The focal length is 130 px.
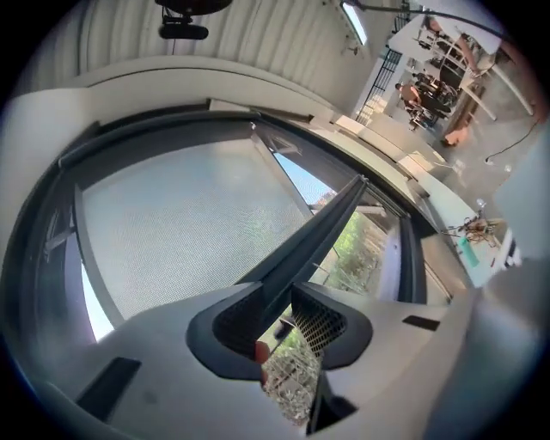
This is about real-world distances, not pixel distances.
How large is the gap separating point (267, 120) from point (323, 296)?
699 mm

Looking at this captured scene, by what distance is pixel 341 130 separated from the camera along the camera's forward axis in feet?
5.302

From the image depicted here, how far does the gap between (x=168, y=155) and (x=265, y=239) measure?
0.479 m

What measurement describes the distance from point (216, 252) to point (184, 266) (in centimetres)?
10.2

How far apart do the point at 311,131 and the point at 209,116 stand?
0.412 metres

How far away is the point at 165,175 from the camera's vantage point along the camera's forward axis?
0.346 meters

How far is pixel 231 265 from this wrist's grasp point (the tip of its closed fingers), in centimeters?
32.4

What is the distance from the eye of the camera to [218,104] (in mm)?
704

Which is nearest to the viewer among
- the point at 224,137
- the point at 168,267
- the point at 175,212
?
the point at 168,267

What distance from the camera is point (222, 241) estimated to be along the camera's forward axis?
15.48 inches

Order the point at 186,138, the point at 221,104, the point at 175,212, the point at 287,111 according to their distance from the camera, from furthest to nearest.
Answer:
the point at 287,111 → the point at 221,104 → the point at 186,138 → the point at 175,212

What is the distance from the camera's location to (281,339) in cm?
32.8

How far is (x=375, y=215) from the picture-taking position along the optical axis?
1.341 ft

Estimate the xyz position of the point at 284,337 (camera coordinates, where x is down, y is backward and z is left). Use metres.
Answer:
(0.380, -0.333, -0.021)

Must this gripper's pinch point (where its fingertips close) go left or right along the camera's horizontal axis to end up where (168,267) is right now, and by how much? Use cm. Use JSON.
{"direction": "left", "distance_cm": 30.8}

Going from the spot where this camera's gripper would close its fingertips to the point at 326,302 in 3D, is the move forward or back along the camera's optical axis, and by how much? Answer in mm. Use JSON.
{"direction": "back", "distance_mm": 42}

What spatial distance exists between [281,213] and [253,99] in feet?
4.419

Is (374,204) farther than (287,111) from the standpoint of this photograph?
No

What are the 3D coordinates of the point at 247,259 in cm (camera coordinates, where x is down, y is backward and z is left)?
(13.5, -41.5, 9.8)

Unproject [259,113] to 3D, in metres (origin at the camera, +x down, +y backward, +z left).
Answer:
(-0.531, -0.542, 0.087)

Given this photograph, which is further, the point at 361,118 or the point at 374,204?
the point at 361,118

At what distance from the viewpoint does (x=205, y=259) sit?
1.139 feet

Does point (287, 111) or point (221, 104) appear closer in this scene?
point (221, 104)

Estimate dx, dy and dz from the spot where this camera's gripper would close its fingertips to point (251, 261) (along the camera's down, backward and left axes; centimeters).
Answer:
(8.9, -31.0, 9.5)

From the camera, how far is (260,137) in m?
0.576

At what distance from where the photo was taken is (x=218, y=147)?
0.493 meters

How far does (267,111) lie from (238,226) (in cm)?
150.3
